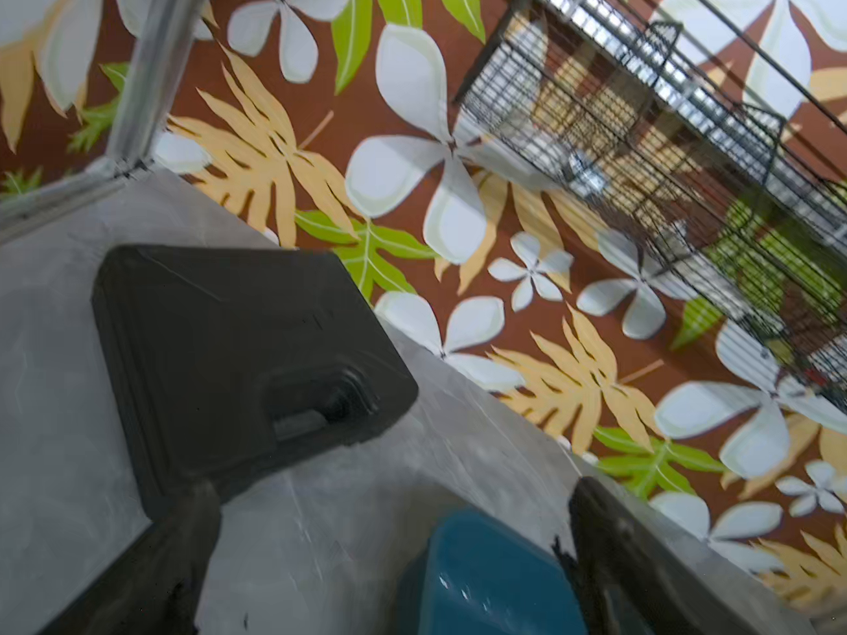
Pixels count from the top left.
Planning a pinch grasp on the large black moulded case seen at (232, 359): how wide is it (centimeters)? 22.8 cm
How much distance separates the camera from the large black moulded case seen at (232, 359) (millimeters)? 315 mm
